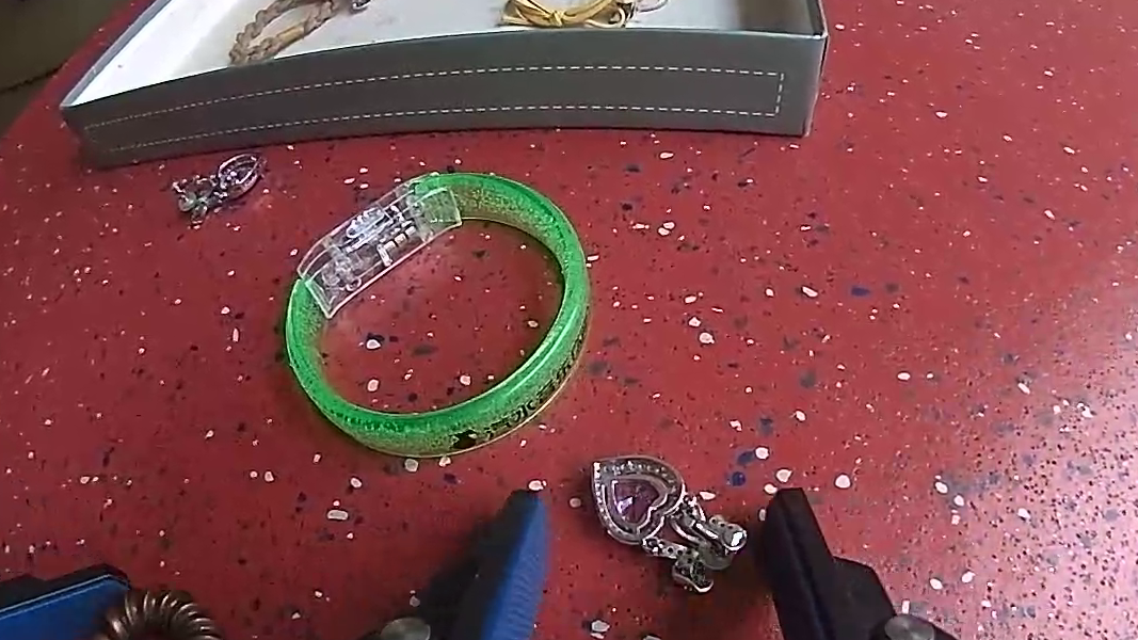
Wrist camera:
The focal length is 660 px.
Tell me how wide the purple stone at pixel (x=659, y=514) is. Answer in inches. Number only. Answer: 0.6
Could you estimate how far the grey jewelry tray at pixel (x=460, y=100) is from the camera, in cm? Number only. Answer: 18.5
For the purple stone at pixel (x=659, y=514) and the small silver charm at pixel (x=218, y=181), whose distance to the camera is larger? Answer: small silver charm
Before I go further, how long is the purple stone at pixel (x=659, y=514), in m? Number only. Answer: 0.034
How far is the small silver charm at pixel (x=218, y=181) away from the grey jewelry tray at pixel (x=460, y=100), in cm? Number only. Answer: 9.0
